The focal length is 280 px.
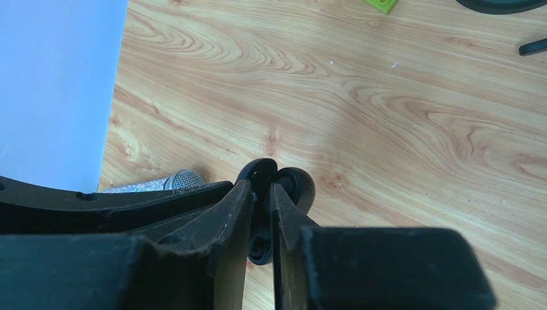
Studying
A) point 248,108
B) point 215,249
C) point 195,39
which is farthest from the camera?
point 195,39

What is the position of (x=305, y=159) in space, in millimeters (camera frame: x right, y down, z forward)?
(41, 8, 329)

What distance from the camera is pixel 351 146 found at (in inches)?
11.91

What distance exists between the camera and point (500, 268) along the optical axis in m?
0.250

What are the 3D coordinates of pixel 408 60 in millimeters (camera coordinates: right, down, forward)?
(135, -91, 269)

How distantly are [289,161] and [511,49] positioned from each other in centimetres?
23.2

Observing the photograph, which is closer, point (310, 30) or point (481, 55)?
point (481, 55)

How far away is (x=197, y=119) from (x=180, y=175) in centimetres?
8.5

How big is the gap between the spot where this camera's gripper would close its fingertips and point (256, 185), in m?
0.005

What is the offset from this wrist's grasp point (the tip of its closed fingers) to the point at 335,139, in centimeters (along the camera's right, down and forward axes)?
(7.8, -3.4, 16.0)

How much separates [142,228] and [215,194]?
0.045 meters

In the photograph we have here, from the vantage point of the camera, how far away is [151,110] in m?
0.443

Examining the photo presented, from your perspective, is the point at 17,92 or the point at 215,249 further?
the point at 17,92

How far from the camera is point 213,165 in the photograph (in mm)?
394

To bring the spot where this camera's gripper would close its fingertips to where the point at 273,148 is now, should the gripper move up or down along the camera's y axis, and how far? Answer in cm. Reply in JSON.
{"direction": "up", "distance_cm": 2.4}

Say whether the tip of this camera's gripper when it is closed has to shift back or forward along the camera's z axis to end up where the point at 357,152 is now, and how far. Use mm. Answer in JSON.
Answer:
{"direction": "forward", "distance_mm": 150}

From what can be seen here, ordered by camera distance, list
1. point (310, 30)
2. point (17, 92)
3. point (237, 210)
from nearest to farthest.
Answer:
point (237, 210)
point (310, 30)
point (17, 92)

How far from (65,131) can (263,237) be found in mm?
518

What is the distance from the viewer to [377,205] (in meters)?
0.295

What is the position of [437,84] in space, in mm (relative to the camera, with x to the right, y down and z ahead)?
(157, -65, 260)

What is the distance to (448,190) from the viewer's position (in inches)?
10.36

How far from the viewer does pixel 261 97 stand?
0.348m

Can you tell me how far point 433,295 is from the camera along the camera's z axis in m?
0.029

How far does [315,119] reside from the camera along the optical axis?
318mm

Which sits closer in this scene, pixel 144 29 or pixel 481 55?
pixel 481 55

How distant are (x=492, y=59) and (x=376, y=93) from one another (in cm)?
9.8

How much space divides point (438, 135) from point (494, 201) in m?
0.075
